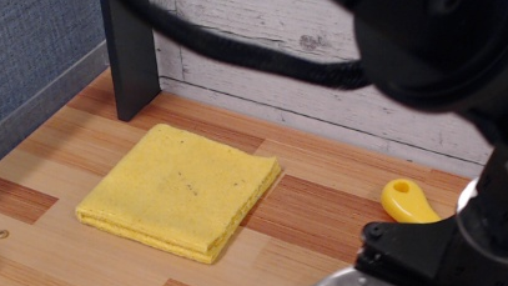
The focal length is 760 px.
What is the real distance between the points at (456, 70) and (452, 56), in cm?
0.3
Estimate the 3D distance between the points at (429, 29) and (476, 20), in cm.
1.3
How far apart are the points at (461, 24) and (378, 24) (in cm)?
2.3
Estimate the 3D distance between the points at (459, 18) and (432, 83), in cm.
1.6
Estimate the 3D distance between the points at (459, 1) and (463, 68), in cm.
1.4
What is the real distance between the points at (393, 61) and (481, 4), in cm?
2.4
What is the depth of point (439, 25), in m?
0.155
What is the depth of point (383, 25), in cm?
14.7
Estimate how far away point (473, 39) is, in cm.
16.1
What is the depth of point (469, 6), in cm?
15.6
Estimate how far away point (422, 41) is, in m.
0.155
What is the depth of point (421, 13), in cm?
15.0
